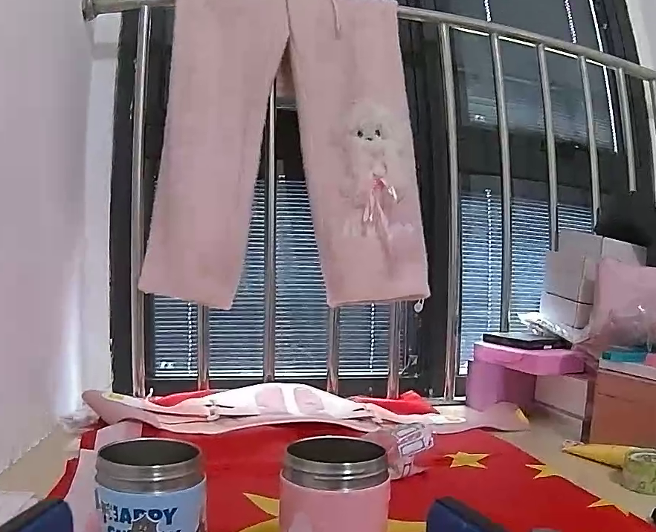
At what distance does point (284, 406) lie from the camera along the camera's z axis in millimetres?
951

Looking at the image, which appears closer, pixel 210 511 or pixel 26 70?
pixel 210 511

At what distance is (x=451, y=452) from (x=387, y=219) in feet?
1.494

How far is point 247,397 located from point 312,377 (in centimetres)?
21.8

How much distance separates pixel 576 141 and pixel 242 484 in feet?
3.917

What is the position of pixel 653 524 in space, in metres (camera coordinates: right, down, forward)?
(0.372, 0.259, 0.486)

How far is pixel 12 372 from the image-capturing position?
26.72 inches

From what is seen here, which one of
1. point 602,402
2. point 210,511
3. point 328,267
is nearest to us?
point 210,511

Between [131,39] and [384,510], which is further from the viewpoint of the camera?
[131,39]

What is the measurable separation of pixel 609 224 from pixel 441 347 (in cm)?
48.7

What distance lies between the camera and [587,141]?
128.1 centimetres

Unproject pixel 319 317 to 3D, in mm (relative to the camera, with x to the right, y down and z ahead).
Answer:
(-18, 109, 1170)

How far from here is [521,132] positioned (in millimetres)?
1298

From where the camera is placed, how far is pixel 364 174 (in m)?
1.051

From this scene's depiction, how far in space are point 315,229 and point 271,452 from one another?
0.474 m

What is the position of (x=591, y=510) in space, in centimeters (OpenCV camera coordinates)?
(30.5, 25.4, 52.4)

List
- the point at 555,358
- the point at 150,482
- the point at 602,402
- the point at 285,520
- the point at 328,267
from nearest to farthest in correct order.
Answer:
1. the point at 150,482
2. the point at 285,520
3. the point at 602,402
4. the point at 555,358
5. the point at 328,267

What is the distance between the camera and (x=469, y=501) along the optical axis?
580 millimetres

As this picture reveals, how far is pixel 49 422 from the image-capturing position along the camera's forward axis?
2.732ft

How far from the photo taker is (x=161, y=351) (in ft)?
3.741

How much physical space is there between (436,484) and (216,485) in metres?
0.272

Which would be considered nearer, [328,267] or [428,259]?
[328,267]

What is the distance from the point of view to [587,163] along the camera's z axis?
4.366 ft
